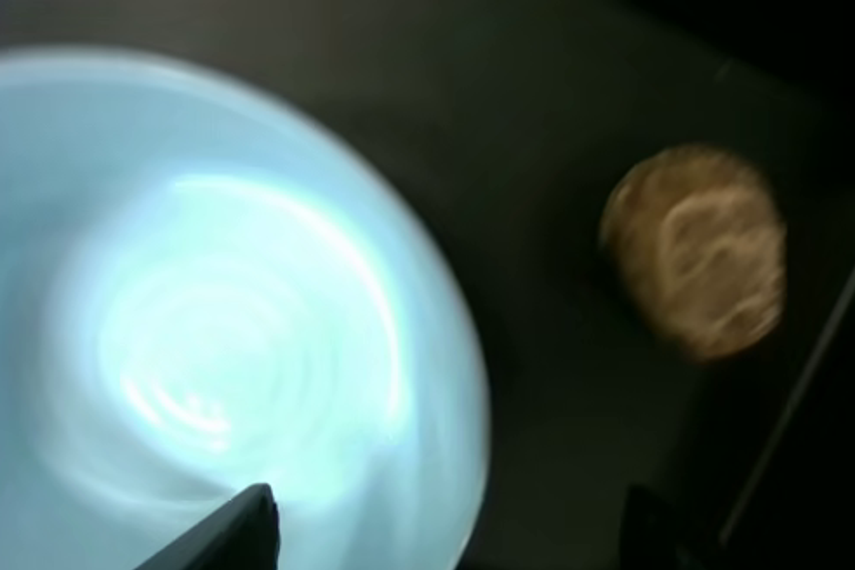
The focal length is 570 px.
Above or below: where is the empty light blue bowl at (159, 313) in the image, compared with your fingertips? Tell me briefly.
The empty light blue bowl at (159, 313) appears above the fingertips in the image.

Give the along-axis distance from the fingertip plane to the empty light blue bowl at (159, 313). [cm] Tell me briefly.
Roughly 4.9 cm.

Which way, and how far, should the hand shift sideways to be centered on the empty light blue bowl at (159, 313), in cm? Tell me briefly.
Maybe 6.9 cm left.

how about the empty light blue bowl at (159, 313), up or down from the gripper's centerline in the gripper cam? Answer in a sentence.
Head up to aim at the empty light blue bowl at (159, 313).

